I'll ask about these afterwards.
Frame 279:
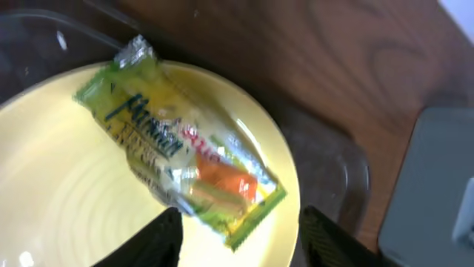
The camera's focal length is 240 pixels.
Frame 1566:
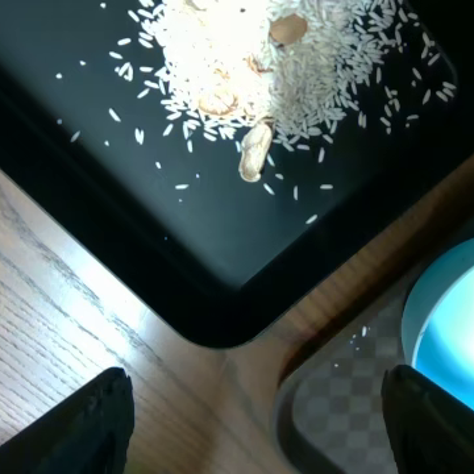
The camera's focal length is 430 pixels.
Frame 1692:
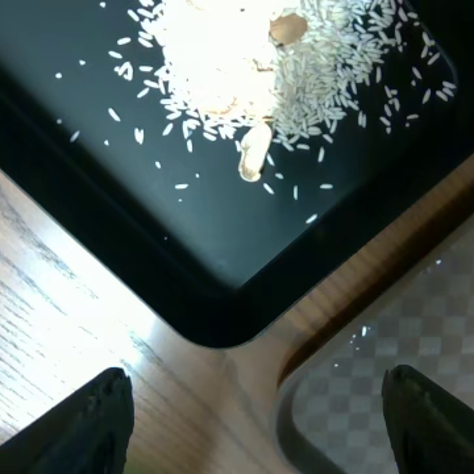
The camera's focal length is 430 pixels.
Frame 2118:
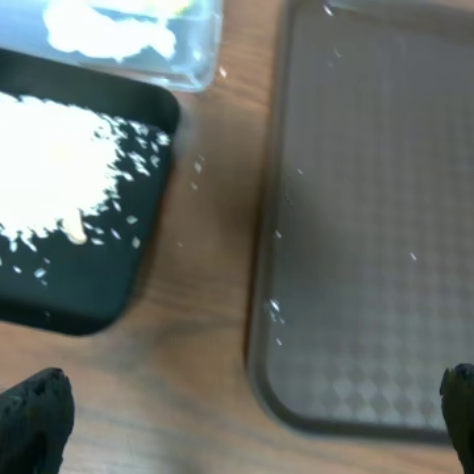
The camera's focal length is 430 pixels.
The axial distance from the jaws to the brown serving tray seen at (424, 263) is 22.5 centimeters.
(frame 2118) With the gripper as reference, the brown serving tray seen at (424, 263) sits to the right.
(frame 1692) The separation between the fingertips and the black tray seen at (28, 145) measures 16.4 centimeters.
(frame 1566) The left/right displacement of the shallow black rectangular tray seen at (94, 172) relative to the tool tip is 7.8 centimeters left.
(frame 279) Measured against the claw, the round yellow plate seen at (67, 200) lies left.
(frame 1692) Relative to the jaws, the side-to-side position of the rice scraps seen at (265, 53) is 0.5 centimeters right.
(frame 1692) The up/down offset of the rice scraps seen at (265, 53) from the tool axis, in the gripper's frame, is 6.2 centimeters up.
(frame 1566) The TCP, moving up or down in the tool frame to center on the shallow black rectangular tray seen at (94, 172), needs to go 0.9 centimeters up.
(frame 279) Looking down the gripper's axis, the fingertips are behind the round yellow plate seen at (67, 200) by 2.8 centimeters.
